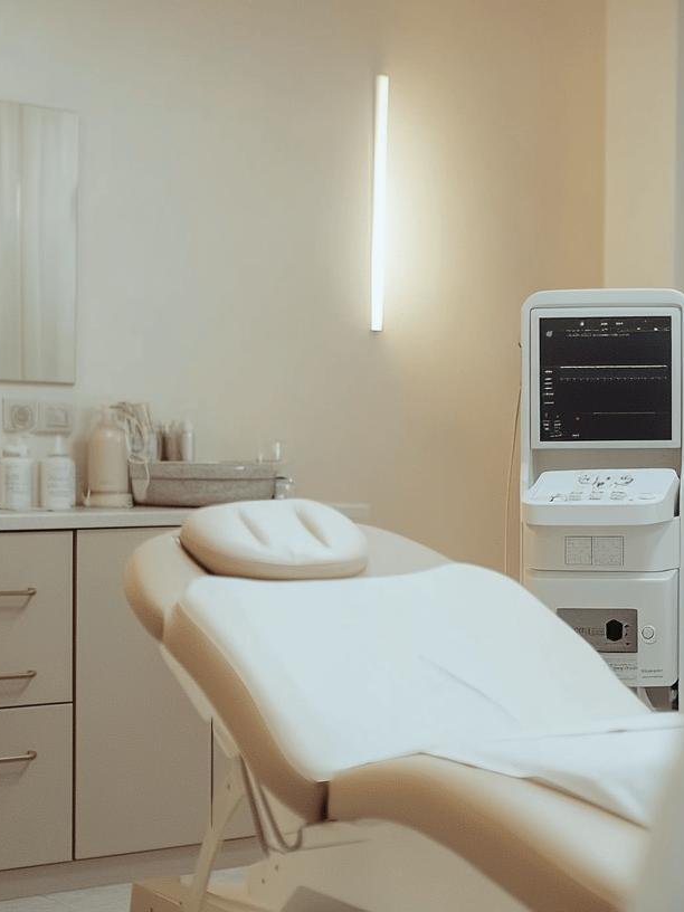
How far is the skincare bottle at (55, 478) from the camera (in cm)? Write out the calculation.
Opposite edges: (57, 435), (57, 511)
Real size ~ 19.9 cm
Size in the image = 511 - 435 = 76 px
Focal length ~ 1380 px
Distance = focal length * real size / size in the image = 1380 * 19.9 / 76 = 361.3 cm
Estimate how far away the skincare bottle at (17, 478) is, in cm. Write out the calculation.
Opposite edges: (17, 435), (17, 511)
Real size ~ 19.9 cm
Size in the image = 511 - 435 = 76 px
Distance = focal length * real size / size in the image = 1380 * 19.9 / 76 = 361.3 cm
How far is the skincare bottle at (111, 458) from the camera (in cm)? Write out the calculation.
Opposite edges: (108, 408), (108, 508)
Real size ~ 26.7 cm
Size in the image = 508 - 408 = 100 px
Distance = focal length * real size / size in the image = 1380 * 26.7 / 100 = 368.5 cm
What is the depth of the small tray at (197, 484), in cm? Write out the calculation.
Opposite edges: (129, 479), (285, 479)
Real size ~ 41.7 cm
Size in the image = 285 - 129 = 156 px
Distance = focal length * real size / size in the image = 1380 * 41.7 / 156 = 368.9 cm
